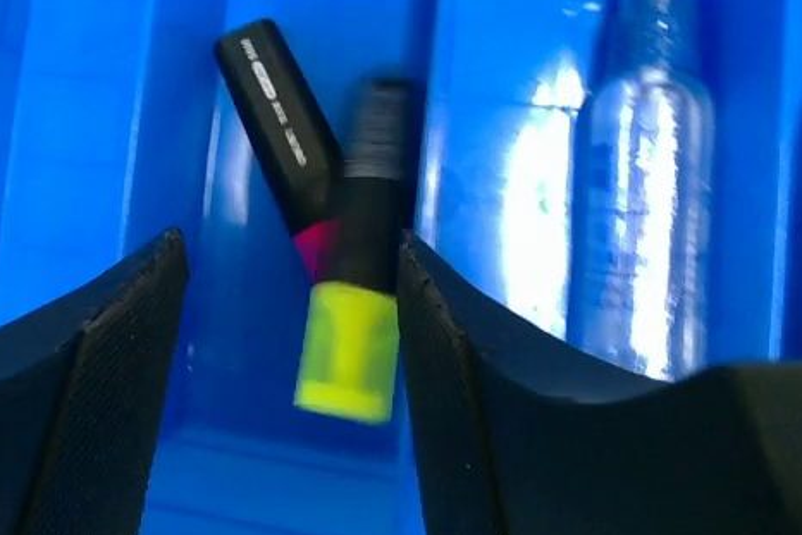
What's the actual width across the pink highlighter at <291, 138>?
around 2.6 cm
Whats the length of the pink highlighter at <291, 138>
around 7.8 cm
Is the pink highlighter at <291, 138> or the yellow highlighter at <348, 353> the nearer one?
the yellow highlighter
